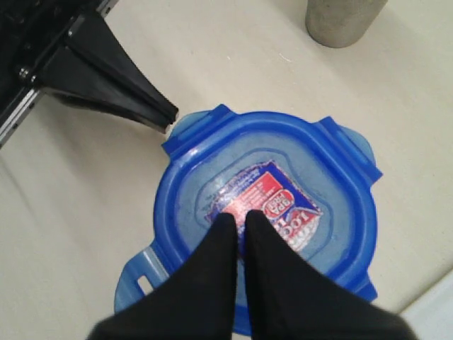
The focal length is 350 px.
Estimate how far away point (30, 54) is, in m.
0.18
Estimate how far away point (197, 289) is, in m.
0.07
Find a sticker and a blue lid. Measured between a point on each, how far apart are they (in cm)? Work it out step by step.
Sticker: at (262, 187), depth ≈ 13.7 cm
Blue lid: at (308, 173), depth ≈ 13.9 cm
Offset in the image plane ≈ 2.0 cm
Depth offset = 13.9 - 13.7 = 0.2 cm
Straight-line distance = √(offset in the image plane² + depth offset²) = √(2.0² + 0.2²) = 2.0 cm
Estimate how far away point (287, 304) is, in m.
0.06
